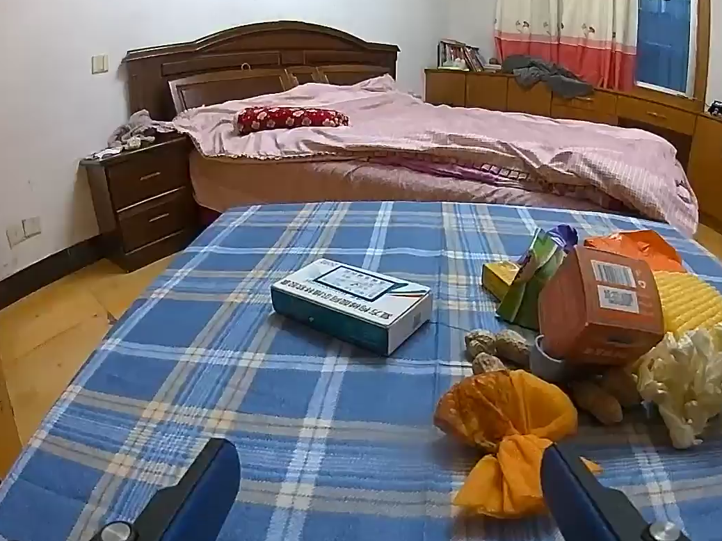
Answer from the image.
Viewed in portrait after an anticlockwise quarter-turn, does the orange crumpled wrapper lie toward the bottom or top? top
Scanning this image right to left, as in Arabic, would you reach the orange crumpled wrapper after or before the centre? before
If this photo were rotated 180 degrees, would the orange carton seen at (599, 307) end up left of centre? yes
